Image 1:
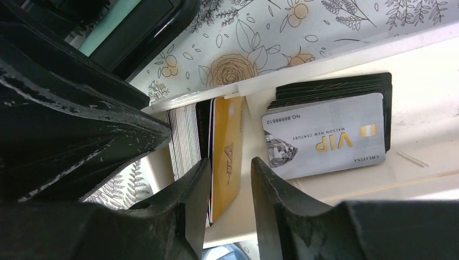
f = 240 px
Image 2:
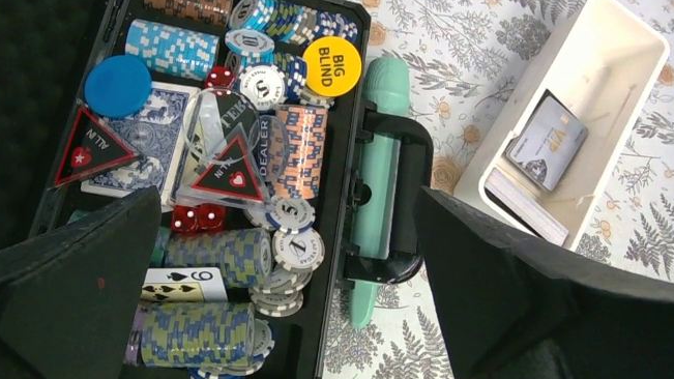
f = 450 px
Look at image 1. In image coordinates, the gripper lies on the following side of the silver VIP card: left.
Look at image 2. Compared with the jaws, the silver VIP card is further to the right in the image.
